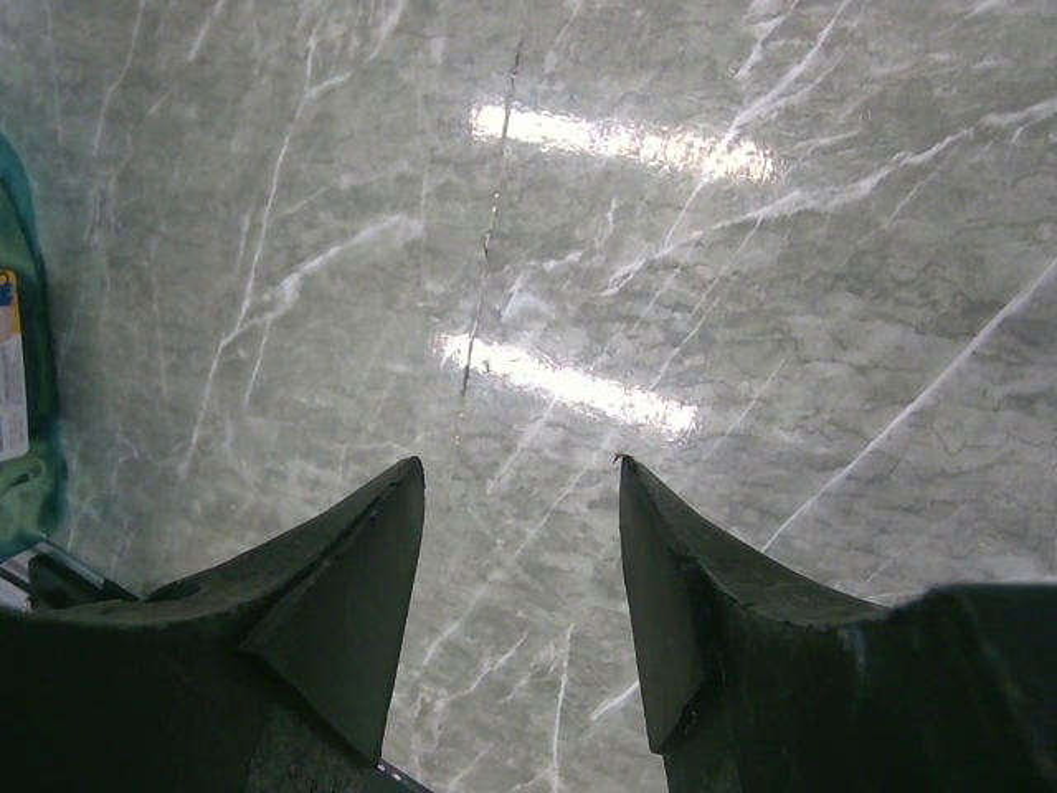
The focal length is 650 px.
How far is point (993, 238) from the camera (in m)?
0.200
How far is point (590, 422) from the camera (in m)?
0.275
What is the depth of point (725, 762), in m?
0.069
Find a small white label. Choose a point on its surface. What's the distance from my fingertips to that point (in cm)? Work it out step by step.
Where the fingertips would meet: at (518, 473), depth ≈ 14.9 cm
Small white label: at (12, 364), depth ≈ 41.8 cm
Forward = object depth − fingertip depth = 41.8 − 14.9 = 26.9 cm
Right of the fingertips ≈ -33.9 cm
Down from the fingertips ≈ -3.7 cm
Straight-line distance = √(forward² + right² + down²) = √(26.9² + (-33.9)² + (-3.7)²) = 43.4 cm
